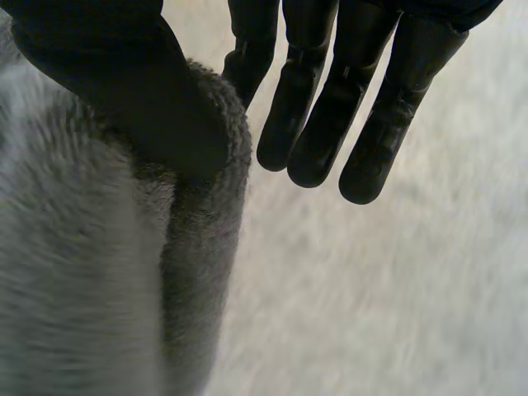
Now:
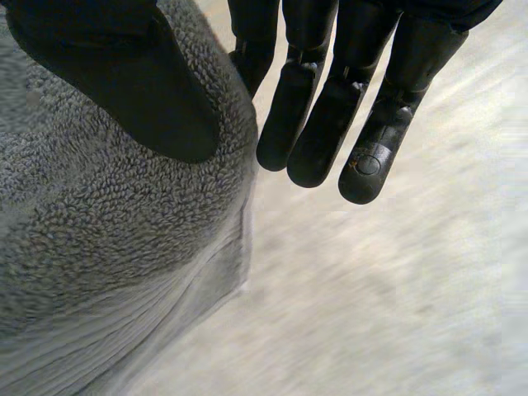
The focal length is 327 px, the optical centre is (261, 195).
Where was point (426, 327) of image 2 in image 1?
[465, 206]
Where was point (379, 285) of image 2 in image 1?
[406, 188]
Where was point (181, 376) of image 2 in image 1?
[264, 332]
